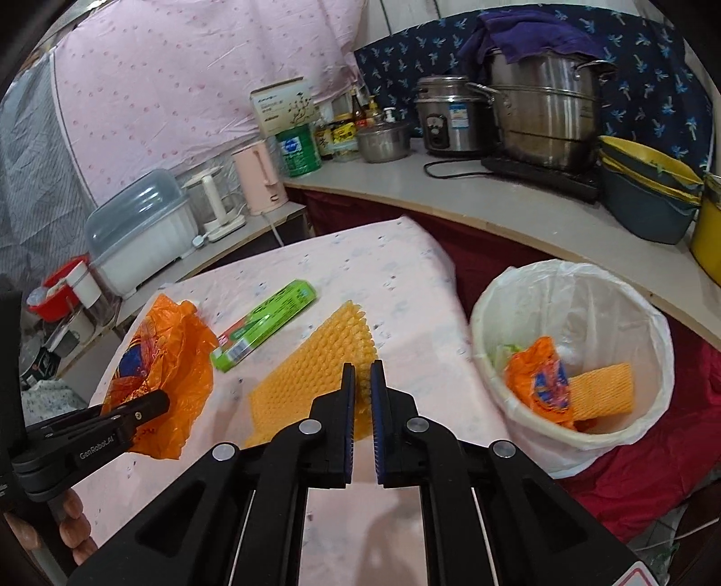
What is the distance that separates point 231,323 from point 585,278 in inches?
20.20

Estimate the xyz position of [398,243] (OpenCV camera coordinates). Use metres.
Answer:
(0.059, -0.099, 0.452)

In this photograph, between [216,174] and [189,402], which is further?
[216,174]

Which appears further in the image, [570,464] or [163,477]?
[163,477]

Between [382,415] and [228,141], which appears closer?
[382,415]

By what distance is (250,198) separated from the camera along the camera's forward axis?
2.807 feet

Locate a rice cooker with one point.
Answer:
(444,117)

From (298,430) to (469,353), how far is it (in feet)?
0.74

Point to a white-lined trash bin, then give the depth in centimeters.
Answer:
(581, 316), 30.6 centimeters

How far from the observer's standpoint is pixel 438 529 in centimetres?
3.9

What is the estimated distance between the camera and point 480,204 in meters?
0.45

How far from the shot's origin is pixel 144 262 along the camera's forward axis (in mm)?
676

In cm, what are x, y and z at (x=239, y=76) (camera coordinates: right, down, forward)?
(-47.3, -87.4, 73.4)

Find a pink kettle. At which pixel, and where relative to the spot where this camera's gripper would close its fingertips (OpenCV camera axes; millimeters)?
[259, 180], offset (-338, -437, 683)

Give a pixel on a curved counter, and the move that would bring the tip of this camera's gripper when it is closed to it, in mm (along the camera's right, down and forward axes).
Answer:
(451,199), offset (167, -234, 357)

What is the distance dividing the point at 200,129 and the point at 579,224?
1.17 metres

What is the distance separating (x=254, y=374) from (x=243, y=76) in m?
1.11

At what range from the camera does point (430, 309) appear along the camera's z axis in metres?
0.32

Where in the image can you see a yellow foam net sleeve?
(311,374)

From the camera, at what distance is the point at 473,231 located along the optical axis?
0.46 meters

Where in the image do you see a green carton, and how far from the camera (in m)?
(262, 329), 0.344 m

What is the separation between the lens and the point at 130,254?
62.7 cm

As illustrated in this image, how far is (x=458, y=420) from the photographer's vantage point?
8.34 inches
